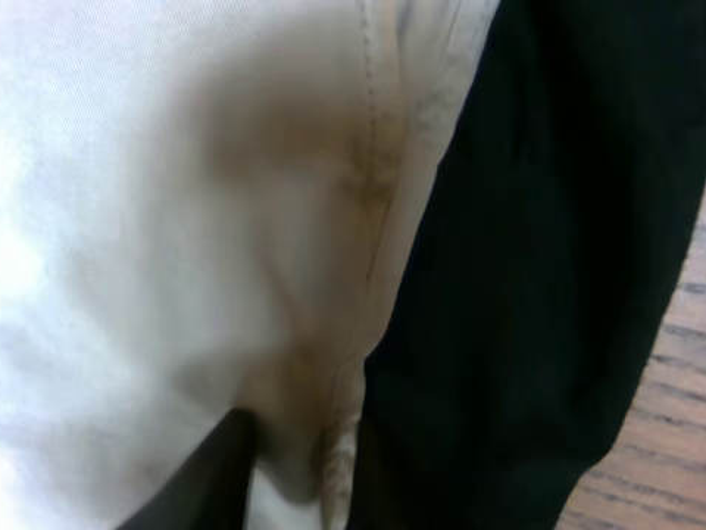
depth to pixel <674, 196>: 9.9 cm.
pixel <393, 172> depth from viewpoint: 9.4 cm.
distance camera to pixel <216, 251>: 8.4 cm.
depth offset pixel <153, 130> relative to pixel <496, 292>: -2.6 cm.
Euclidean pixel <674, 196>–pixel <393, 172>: 5.5 cm.
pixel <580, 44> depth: 9.4 cm.
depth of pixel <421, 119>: 9.3 cm.
